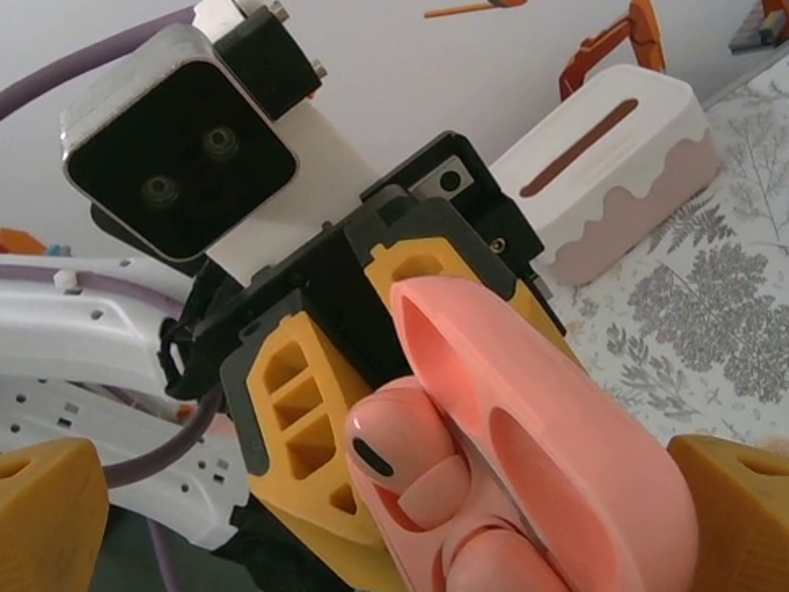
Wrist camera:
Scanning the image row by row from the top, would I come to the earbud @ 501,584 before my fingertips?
No.
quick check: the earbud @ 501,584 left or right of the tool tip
Right.
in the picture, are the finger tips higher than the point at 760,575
Yes.
